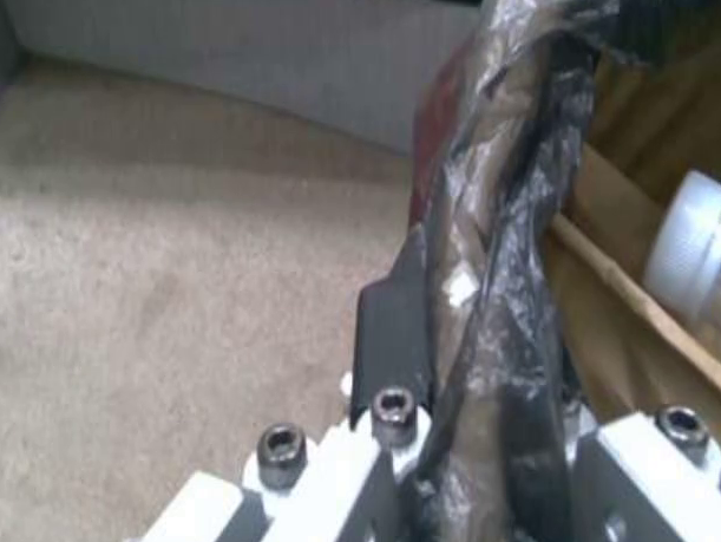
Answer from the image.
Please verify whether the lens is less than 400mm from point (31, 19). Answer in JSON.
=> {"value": false}
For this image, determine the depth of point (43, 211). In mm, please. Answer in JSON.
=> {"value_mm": 671}
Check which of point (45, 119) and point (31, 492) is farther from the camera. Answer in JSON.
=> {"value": "point (45, 119)"}
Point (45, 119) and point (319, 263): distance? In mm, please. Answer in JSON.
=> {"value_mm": 390}
